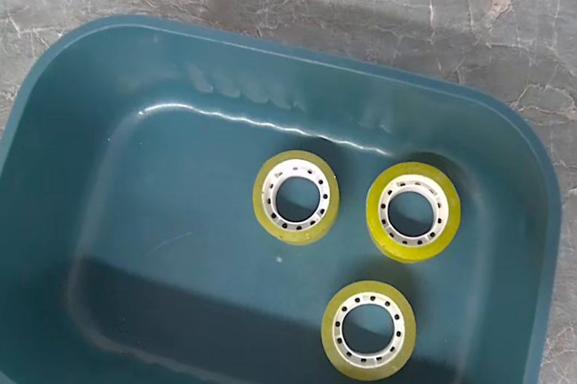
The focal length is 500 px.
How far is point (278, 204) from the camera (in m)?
0.277
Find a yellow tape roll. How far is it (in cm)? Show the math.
Position in the image: (367, 367)
Edge pixels: (321, 330), (416, 330)
Apparent span = 416 - 321 = 95 px
Actual span ≈ 4.8 cm
Depth = focal length · actual span / apparent span = 500 · 4.8 / 95 = 25.3 cm
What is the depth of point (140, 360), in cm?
26.4
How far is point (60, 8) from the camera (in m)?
0.307
